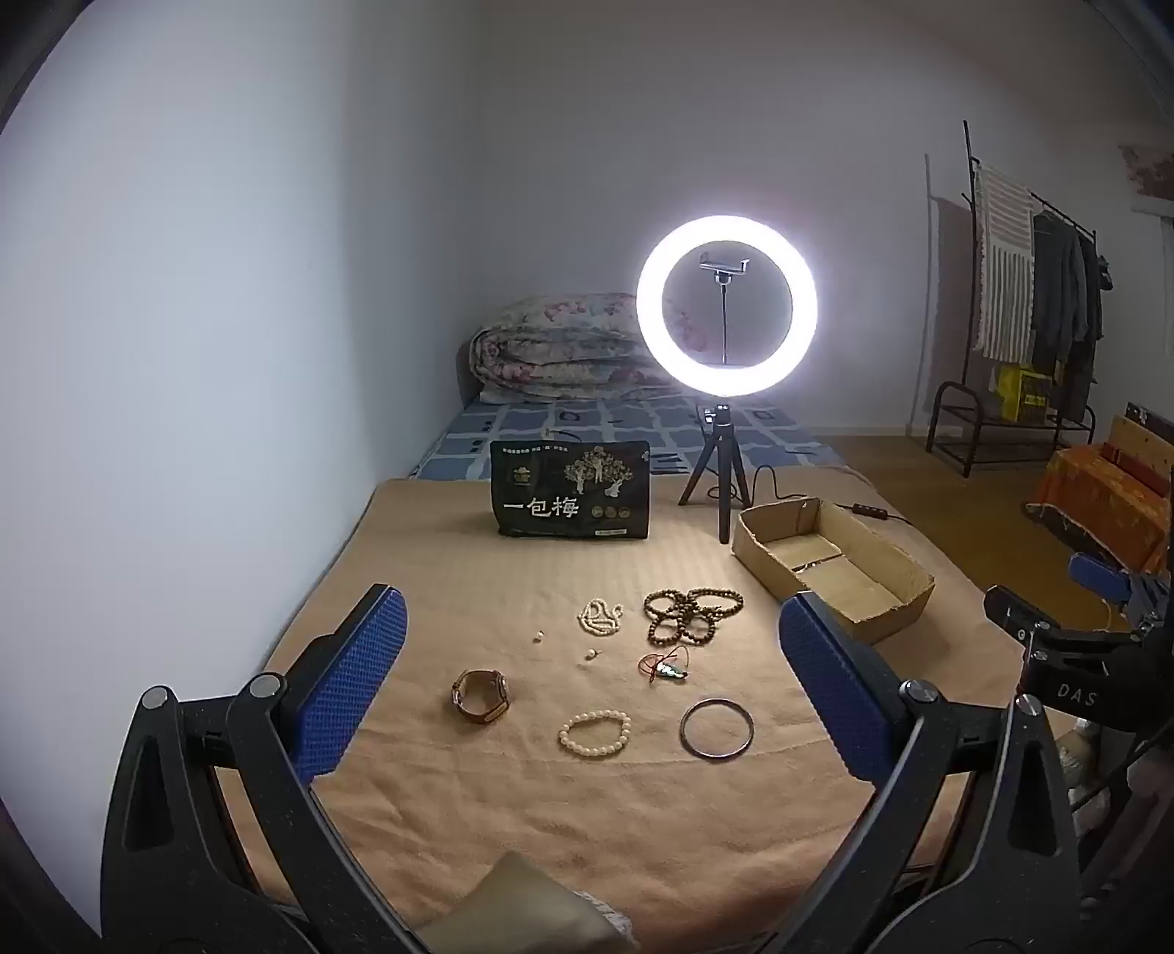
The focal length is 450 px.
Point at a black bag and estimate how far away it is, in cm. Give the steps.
Location: (571, 492)
Opposite edges: (491, 488), (650, 490)
Apparent size = √((650 − 491)² + (490 − 488)²) = 159 px
Physical size ≈ 23.5 cm
Distance = focal length × physical size / apparent size = 450 × 23.5 / 159 = 66.5 cm
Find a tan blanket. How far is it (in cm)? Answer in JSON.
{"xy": [587, 843], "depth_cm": 25.8}
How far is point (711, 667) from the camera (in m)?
0.429
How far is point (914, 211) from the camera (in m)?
1.551
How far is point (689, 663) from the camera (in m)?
0.437
